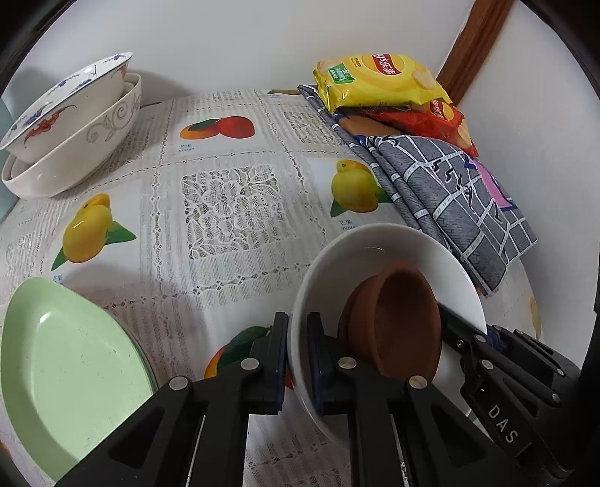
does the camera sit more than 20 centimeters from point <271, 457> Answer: nope
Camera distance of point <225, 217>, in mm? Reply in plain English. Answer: Point <225, 217> appears at a camera distance of 164 millimeters.
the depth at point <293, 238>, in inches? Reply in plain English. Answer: From the viewpoint of this photo, point <293, 238> is 6.6 inches away.
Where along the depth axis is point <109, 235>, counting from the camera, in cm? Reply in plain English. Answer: The estimated depth of point <109, 235> from the camera is 13.4 centimeters.
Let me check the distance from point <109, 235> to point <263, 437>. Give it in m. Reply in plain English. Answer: The segment joining point <109, 235> and point <263, 437> has a length of 0.178 meters.
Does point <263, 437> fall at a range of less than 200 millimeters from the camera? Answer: yep
